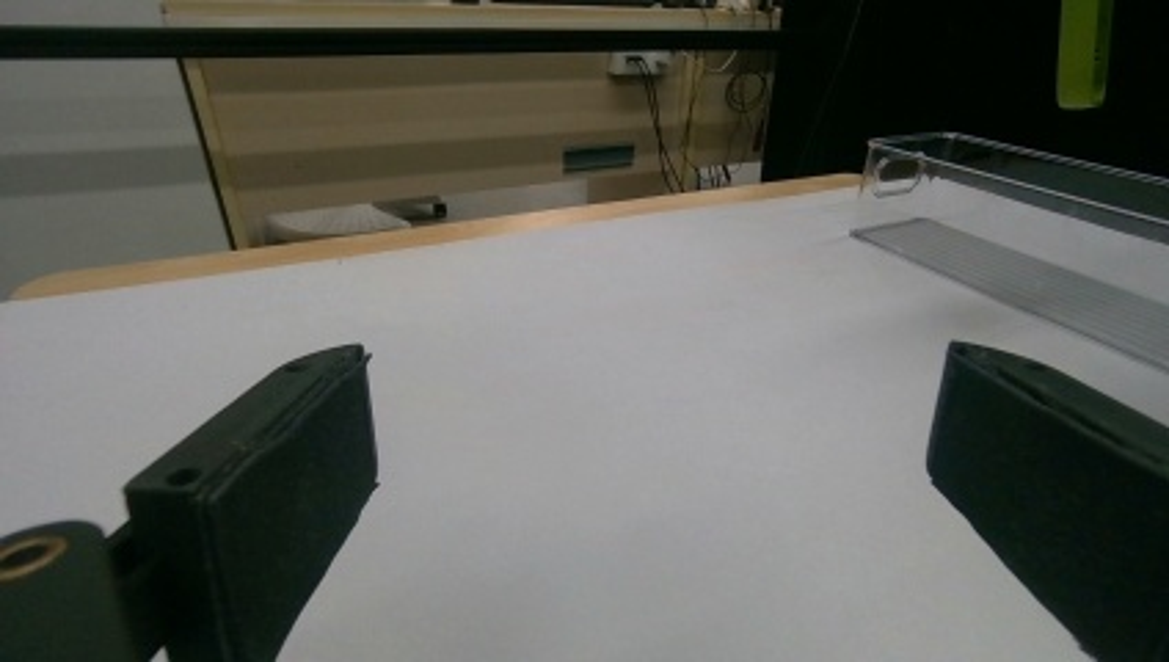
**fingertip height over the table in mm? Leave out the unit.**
102

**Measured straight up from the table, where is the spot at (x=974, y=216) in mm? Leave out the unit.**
44

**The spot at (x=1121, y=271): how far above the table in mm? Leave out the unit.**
40

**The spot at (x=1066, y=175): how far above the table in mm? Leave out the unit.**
62

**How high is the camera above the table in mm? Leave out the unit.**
165

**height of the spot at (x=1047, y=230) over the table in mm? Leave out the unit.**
50

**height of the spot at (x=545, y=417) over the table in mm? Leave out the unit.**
0

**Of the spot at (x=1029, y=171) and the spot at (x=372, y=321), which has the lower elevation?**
spot at (x=372, y=321)

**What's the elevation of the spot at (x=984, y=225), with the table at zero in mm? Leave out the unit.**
41

